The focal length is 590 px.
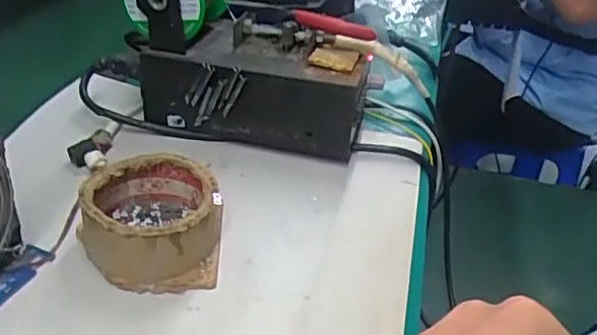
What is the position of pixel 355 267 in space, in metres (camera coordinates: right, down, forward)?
(0.038, 0.067, 0.394)

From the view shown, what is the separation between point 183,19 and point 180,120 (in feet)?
0.267

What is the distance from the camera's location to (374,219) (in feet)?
1.424

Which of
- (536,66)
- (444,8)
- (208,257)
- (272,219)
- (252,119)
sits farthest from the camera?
(536,66)

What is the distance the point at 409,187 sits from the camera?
0.467m

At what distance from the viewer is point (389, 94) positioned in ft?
2.067

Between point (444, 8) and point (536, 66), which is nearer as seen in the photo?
point (444, 8)

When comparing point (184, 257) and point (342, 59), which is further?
point (342, 59)

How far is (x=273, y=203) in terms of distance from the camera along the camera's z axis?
1.429 ft

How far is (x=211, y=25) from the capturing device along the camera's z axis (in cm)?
52.8

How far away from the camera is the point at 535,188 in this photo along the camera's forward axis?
981mm

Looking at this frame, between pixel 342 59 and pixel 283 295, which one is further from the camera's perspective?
pixel 342 59

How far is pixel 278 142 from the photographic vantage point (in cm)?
48.5

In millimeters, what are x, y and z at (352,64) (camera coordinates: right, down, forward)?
(42, -81, 463)

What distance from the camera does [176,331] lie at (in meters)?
0.336

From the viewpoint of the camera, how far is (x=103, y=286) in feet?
1.174

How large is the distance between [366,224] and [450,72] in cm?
74.3

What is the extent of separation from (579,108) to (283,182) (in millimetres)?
814

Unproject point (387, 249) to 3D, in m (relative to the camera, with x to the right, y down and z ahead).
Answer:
(0.061, 0.056, 0.408)

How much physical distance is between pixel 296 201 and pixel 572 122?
0.833 meters

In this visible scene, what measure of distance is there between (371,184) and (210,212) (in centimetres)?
15.8

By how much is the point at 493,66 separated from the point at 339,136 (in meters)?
0.755

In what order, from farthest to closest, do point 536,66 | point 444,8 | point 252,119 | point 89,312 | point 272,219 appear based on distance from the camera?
point 536,66 → point 444,8 → point 252,119 → point 272,219 → point 89,312
